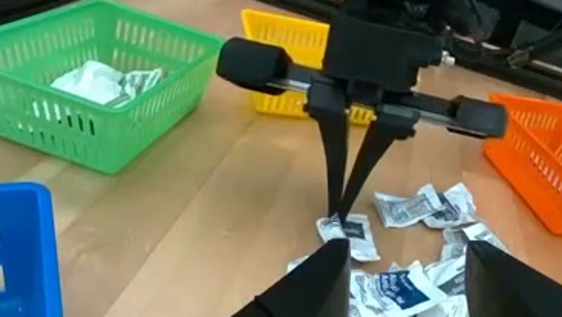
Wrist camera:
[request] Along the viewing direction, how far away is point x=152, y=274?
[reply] 10.4 inches
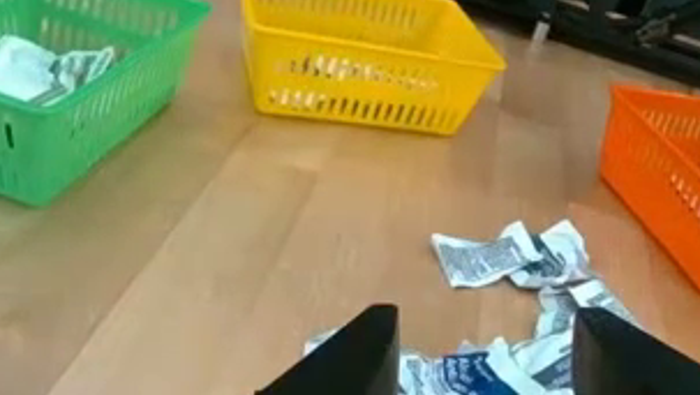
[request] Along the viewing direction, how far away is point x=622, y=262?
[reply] 15.8 inches
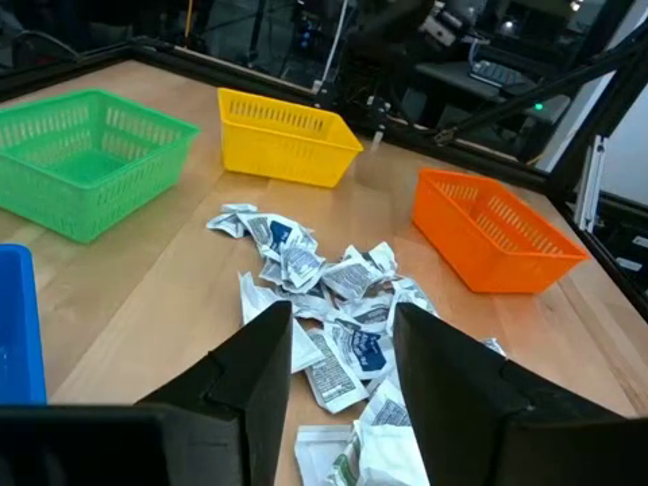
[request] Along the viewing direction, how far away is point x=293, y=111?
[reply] 19.6 inches
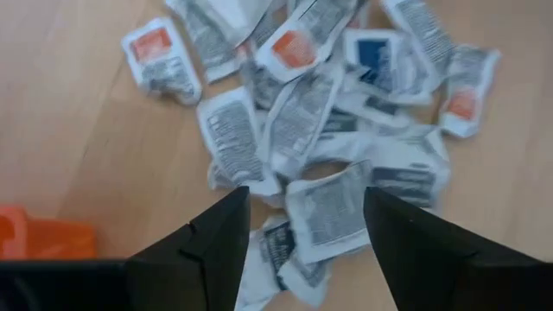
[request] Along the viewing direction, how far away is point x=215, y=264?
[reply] 2.7 inches
